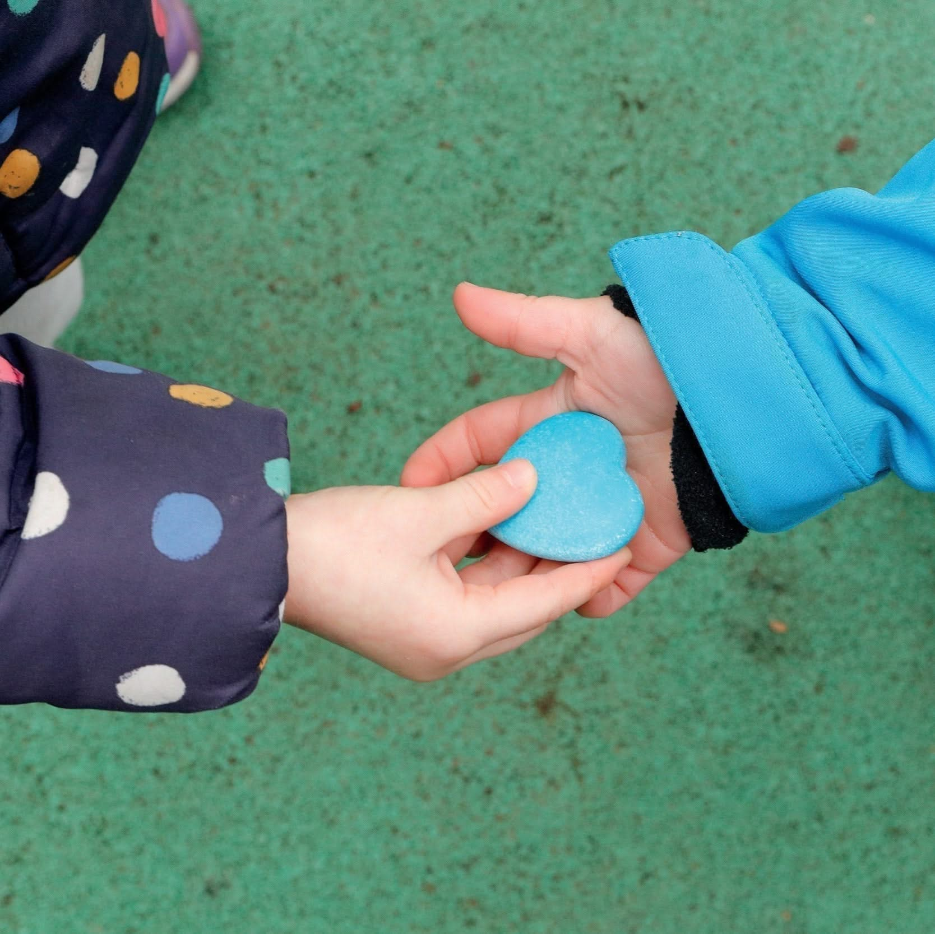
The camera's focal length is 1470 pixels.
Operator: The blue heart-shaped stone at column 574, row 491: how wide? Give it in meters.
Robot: 0.050 meters
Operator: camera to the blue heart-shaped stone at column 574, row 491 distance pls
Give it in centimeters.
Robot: 49.3 centimeters
